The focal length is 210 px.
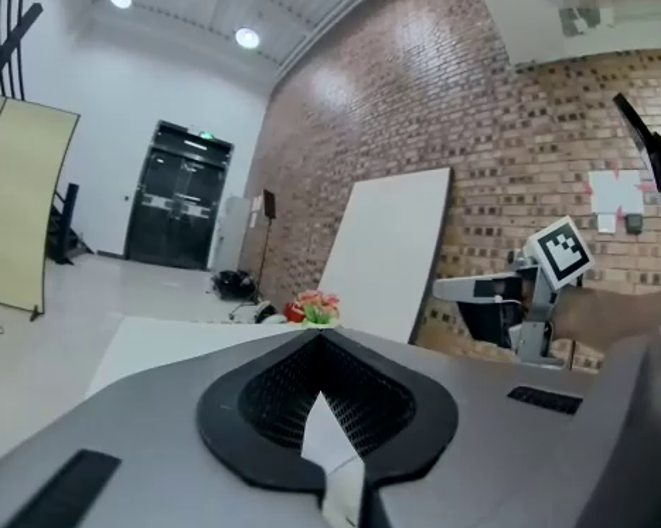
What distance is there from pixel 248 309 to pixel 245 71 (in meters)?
5.970

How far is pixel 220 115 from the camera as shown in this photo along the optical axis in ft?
13.421

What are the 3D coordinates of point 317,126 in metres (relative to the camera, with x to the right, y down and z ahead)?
(-0.159, -1.915, 2.592)

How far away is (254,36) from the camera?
8.984 feet

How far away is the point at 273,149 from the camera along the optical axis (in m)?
3.778

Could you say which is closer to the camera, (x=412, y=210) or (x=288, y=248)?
(x=412, y=210)

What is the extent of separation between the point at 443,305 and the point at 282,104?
16.310 feet

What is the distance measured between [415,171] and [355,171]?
66.8cm

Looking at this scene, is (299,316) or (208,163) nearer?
(299,316)

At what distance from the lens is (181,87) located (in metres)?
3.276

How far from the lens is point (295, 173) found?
293.1 cm

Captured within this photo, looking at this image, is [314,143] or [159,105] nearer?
[314,143]

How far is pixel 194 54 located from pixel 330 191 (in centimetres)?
556.8

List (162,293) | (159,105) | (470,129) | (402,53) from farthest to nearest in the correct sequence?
1. (159,105)
2. (162,293)
3. (402,53)
4. (470,129)

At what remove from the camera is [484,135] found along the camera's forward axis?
1071 mm

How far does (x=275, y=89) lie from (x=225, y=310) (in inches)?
224.12

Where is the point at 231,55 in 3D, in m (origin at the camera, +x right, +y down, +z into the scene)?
(-2.524, -5.263, 3.534)

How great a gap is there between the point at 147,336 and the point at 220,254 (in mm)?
4011

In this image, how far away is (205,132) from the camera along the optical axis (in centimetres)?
401.5

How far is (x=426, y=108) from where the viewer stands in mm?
1379

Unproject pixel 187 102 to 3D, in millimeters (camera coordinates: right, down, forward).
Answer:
(-3410, -3726, 3509)

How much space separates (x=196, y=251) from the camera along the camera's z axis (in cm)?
459.2

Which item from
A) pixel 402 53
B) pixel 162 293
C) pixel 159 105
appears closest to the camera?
pixel 402 53
